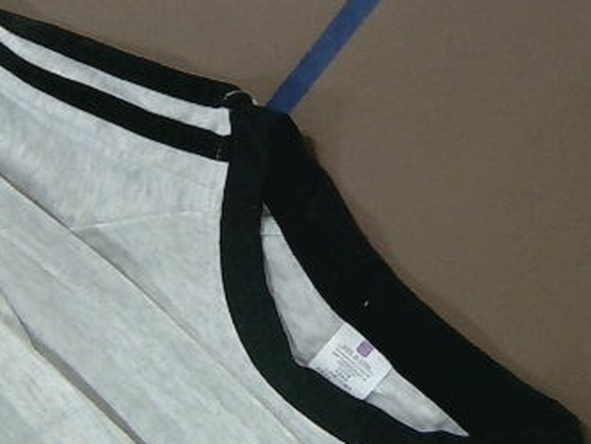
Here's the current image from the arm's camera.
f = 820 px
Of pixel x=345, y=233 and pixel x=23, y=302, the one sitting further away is pixel x=23, y=302.
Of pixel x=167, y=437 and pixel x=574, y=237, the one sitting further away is pixel x=167, y=437.
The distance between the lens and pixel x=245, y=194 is 33.3 centimeters.
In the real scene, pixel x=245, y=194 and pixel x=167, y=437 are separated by 11.3 centimeters, point to point.
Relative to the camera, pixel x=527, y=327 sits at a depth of 30.1 centimeters.
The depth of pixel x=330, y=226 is 32.2 centimeters.
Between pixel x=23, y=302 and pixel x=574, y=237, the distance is 24.0 centimeters.
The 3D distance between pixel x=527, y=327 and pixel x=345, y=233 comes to 7.8 centimeters.
